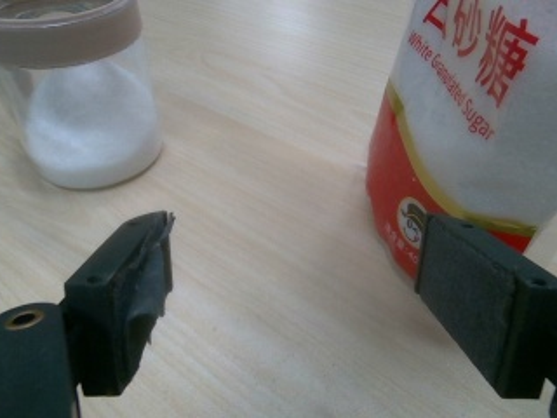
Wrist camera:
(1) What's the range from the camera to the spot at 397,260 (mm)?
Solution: around 181 millimetres
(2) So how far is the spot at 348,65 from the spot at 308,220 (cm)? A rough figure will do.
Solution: around 19 centimetres
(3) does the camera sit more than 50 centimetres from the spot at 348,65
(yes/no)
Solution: no
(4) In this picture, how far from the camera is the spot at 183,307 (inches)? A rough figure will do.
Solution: around 7 inches
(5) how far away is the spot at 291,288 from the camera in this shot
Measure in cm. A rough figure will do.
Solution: around 18 centimetres
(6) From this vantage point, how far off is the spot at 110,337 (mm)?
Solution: around 65 millimetres
